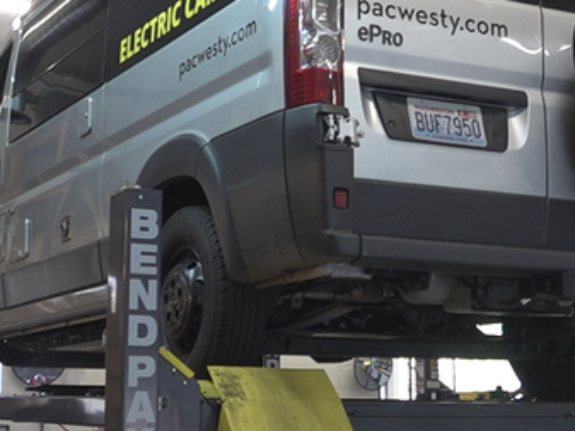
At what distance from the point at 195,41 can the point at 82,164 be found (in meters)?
1.30

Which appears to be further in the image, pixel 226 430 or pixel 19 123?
pixel 19 123

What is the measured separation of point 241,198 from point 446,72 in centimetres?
76

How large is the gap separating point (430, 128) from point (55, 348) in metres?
3.88

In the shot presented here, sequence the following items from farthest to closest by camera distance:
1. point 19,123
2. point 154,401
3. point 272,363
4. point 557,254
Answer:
point 19,123 → point 272,363 → point 557,254 → point 154,401

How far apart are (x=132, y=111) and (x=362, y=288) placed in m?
1.39

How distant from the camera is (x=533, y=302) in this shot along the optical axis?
4043mm

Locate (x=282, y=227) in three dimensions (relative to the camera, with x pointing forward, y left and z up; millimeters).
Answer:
(3501, 16, -34)

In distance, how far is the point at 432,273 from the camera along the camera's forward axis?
3.74 meters

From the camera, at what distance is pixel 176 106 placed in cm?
421

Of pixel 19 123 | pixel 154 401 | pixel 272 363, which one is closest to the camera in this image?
pixel 154 401

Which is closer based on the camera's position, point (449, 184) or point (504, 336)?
point (449, 184)

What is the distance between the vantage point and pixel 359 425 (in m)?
3.56

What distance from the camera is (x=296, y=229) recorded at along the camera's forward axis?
3449mm

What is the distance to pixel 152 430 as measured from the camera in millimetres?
3119

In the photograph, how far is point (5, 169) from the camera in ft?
21.0

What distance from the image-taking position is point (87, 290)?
5.10 meters

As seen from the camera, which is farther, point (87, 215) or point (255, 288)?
point (87, 215)

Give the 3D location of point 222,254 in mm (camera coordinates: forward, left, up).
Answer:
(3861, 213, -127)

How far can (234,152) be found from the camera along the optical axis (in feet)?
12.3

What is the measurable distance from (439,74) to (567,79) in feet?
1.75

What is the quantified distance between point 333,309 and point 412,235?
552 millimetres

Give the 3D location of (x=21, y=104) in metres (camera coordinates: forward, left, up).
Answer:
(6.25, 1.43, 0.60)
